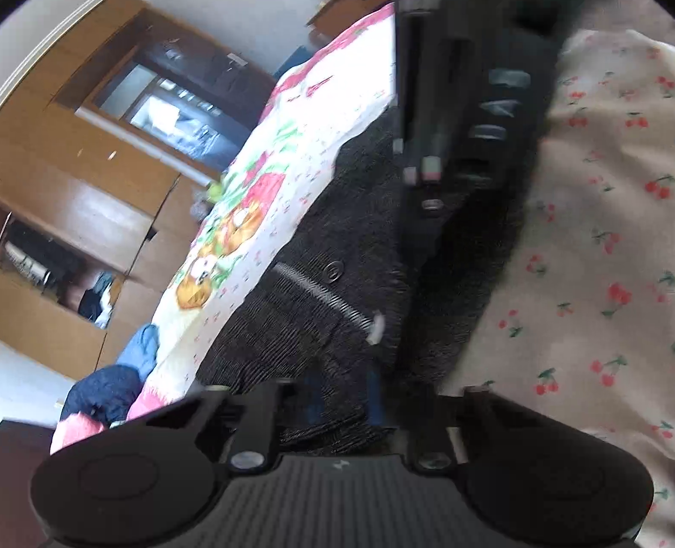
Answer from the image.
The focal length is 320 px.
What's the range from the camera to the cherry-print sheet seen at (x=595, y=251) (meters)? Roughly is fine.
0.11 m
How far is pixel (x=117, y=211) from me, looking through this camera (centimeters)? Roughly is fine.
172 cm
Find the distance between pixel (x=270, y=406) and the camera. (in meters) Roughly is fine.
0.08 m
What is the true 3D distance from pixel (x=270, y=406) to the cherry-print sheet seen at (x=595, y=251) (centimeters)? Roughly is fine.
14 cm
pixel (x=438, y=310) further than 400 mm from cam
no
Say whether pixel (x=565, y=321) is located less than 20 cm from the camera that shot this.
yes
